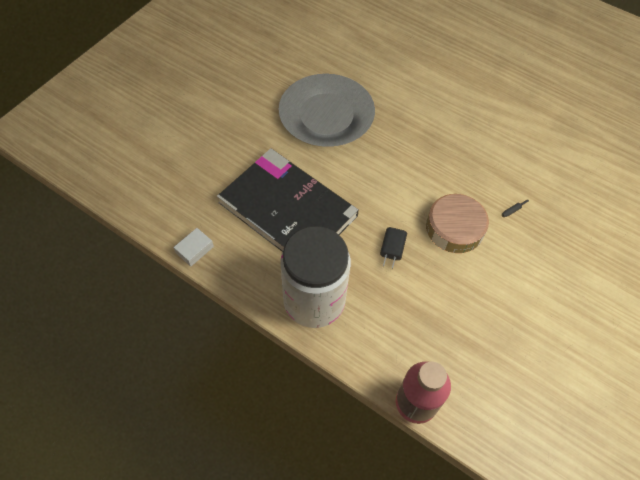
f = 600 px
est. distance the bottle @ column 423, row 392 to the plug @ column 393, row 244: 24.5 centimetres
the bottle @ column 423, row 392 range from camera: 66.8 centimetres
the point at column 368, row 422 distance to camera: 151.9 centimetres
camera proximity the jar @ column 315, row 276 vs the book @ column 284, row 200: The jar
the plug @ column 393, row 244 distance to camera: 85.1 centimetres
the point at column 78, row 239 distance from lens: 176.6 centimetres
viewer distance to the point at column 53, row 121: 97.2 centimetres
